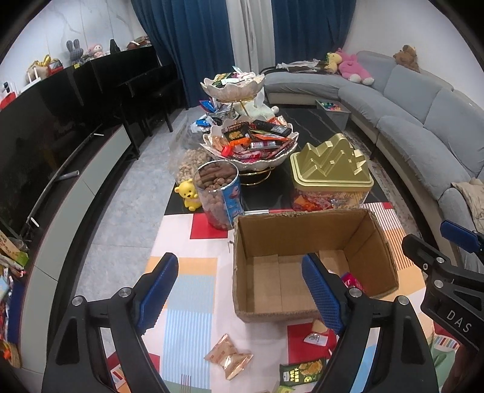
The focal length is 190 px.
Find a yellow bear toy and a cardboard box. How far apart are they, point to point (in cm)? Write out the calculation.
Yellow bear toy: pixel (187, 191), depth ≈ 46.4 cm
Cardboard box: pixel (348, 240), depth ≈ 33.7 cm
Gap in the image plane ≈ 37.8 cm
Depth gap = 46.4 - 33.7 = 12.7 cm
Distance = sqrt(gap in the image plane^2 + depth gap^2) = sqrt(37.8^2 + 12.7^2) = 39.9 cm
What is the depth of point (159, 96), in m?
1.50
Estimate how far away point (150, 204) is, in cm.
113.3
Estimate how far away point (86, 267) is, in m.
0.85
